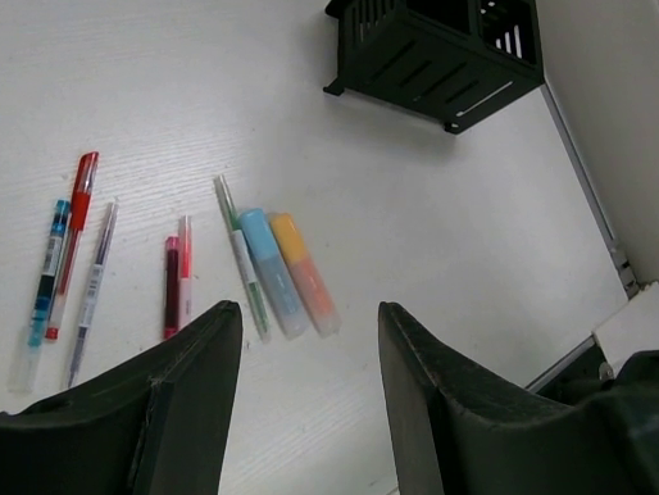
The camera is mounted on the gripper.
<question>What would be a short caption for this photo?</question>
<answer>Writing tools laid out on a white surface</answer>
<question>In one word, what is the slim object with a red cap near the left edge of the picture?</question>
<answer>Pen</answer>
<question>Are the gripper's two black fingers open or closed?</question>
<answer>The two fingers are open, with a wide gap between them.</answer>
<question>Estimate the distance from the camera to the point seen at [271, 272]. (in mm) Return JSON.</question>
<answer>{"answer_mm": 445}</answer>
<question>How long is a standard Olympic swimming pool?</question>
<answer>50 metres</answer>
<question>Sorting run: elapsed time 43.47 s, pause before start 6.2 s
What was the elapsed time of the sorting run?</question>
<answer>The elapsed time was 43.47 s.</answer>
